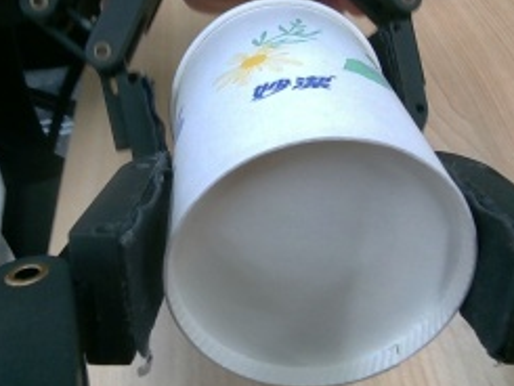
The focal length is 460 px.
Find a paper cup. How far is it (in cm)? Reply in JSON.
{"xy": [322, 250], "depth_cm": 7.6}
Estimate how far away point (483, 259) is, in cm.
7.9
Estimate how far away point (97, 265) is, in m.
0.069
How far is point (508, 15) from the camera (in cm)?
30.9
